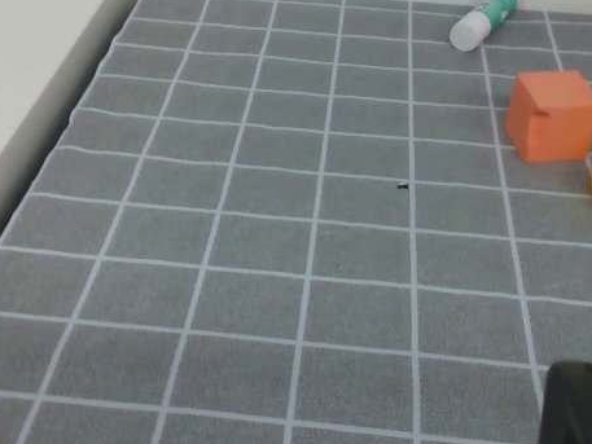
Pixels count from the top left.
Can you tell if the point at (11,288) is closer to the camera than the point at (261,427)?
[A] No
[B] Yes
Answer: A
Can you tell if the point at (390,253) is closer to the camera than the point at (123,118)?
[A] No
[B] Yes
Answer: B
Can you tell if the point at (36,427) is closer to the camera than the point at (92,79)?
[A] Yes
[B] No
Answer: A
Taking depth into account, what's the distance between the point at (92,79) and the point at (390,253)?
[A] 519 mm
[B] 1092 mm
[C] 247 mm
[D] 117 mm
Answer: C
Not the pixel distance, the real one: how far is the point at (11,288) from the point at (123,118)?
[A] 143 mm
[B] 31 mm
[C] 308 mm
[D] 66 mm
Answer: A
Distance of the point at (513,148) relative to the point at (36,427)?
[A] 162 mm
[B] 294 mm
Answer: B
